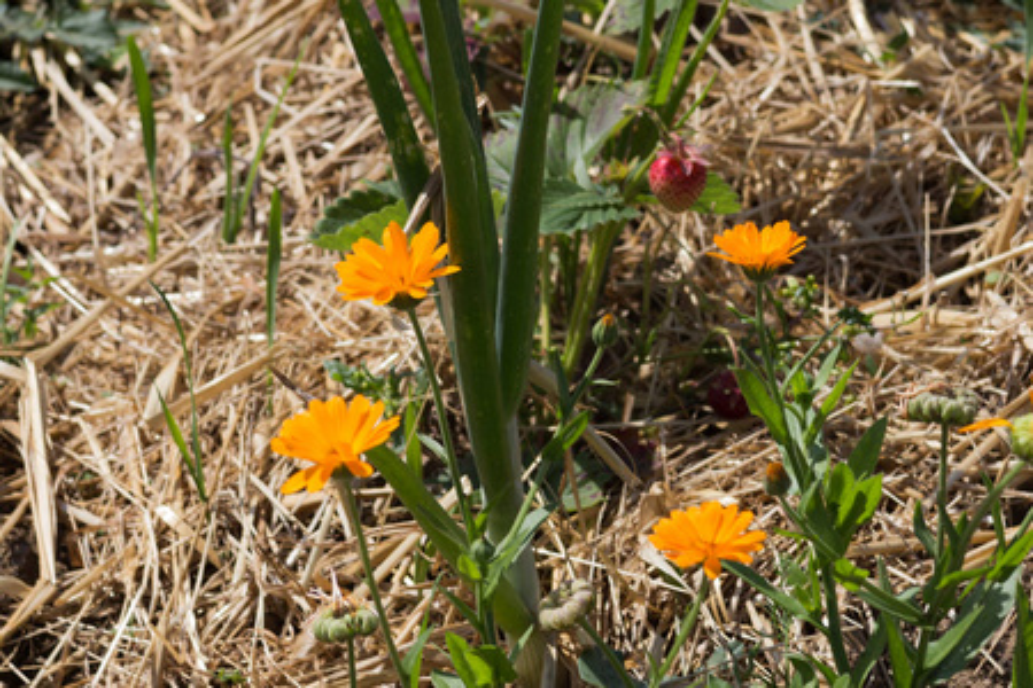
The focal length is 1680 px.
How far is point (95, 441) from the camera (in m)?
0.822
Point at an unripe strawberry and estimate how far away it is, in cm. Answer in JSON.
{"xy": [678, 177], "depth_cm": 71.7}
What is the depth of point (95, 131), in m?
1.075
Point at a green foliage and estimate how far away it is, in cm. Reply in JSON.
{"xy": [148, 143], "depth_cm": 88.3}
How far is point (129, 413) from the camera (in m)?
0.837
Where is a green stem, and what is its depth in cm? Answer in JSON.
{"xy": [444, 423], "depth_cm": 57.3}
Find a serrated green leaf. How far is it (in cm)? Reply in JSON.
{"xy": [581, 207], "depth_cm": 73.2}
